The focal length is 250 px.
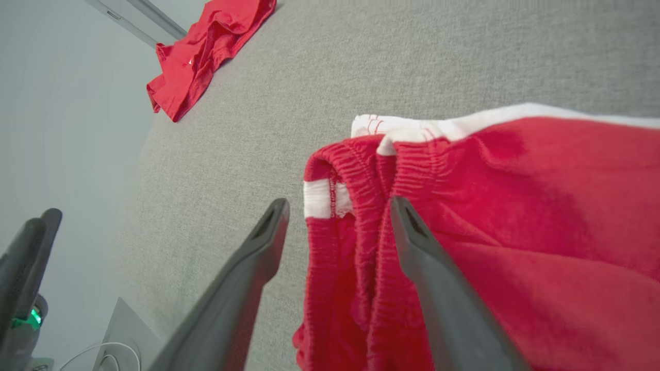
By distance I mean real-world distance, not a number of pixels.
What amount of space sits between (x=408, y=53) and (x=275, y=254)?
0.178 m

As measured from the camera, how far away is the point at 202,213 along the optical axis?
269 millimetres

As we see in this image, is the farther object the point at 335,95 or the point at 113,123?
the point at 113,123

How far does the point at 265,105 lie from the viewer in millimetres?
263

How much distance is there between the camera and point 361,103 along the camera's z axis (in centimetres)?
19.6

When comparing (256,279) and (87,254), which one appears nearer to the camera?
(256,279)

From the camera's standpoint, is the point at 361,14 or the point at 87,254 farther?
the point at 87,254

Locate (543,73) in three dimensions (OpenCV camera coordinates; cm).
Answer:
(11.8, -6.1, 13.5)

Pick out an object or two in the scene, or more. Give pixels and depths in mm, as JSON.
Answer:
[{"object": "raised elastic waistband", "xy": [360, 170], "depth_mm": 114}]

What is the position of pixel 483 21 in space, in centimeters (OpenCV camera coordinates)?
(10.3, -11.0, 16.6)

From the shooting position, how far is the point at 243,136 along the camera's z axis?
26.7 cm

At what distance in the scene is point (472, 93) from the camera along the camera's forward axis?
0.501 feet

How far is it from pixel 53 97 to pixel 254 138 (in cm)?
89.6

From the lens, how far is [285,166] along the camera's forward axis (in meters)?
0.218

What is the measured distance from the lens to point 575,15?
136mm

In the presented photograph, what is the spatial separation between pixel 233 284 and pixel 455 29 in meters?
0.207

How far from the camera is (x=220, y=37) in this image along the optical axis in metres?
0.359

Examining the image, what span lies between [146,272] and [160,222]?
0.065 meters
